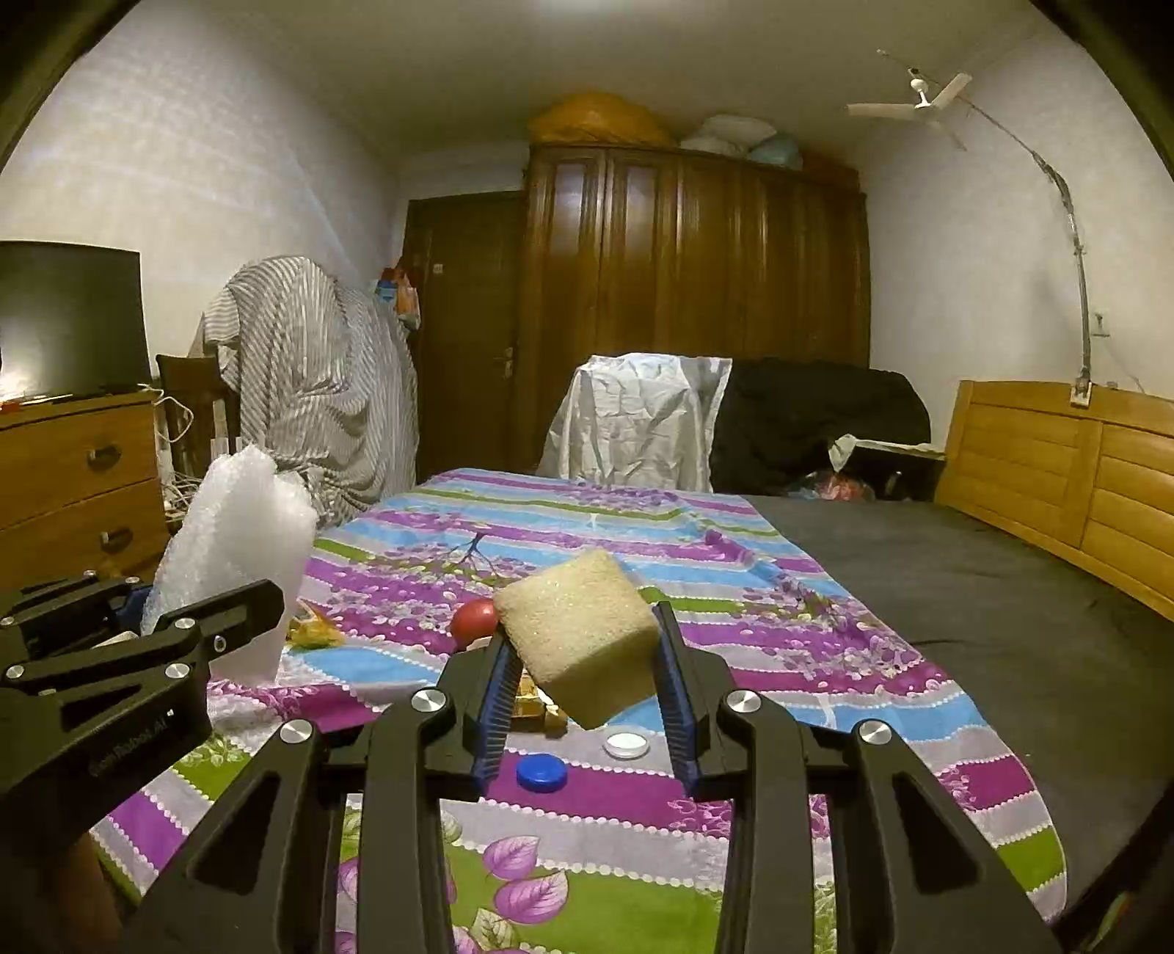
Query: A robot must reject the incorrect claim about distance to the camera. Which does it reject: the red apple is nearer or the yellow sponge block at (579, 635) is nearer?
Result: the red apple is nearer
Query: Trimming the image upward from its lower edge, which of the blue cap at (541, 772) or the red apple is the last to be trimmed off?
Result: the red apple
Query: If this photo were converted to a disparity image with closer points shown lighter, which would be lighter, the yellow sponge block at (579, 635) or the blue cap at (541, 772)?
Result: the yellow sponge block
